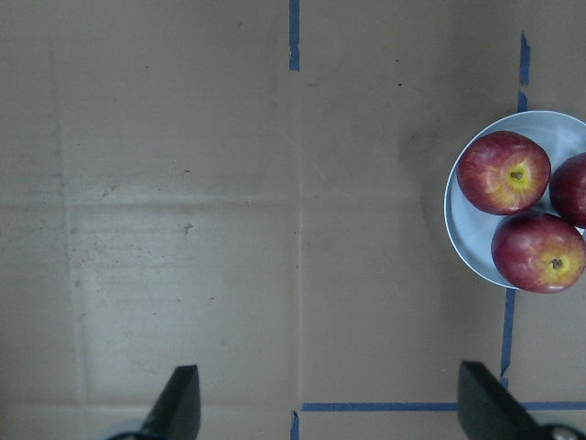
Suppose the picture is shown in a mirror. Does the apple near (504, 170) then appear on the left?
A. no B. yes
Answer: B
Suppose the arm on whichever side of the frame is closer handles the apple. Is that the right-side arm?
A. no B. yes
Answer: B
